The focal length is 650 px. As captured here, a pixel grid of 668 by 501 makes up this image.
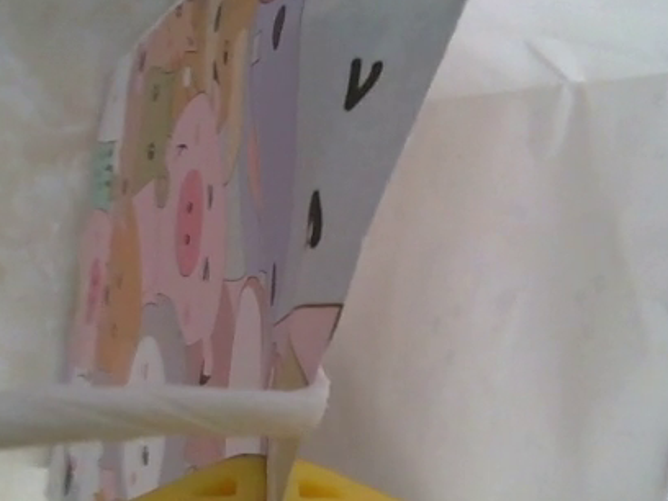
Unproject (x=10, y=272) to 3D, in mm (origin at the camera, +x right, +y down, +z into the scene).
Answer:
(-167, 11, 317)

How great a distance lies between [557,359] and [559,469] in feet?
0.206

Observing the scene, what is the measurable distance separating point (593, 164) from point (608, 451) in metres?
0.167

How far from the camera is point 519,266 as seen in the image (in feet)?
1.310

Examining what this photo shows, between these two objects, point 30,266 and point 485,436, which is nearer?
point 30,266

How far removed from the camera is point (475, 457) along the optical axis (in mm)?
378

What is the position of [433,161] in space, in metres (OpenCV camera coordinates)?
(0.058, -0.053, 0.394)

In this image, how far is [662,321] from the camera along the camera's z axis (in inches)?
15.34

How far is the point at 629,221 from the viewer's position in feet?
1.300

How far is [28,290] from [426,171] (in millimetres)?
235

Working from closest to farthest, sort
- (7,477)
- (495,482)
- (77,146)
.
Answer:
(7,477)
(77,146)
(495,482)

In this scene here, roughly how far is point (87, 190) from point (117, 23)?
0.097m

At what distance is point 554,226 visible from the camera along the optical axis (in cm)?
40.3

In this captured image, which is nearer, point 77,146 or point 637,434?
point 77,146

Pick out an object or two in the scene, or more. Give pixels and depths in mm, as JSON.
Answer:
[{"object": "paper bag", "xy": [536, 284], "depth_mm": 400}]

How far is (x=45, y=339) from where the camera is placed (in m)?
0.322

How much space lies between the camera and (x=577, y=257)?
15.81 inches

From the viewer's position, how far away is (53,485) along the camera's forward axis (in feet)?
1.027
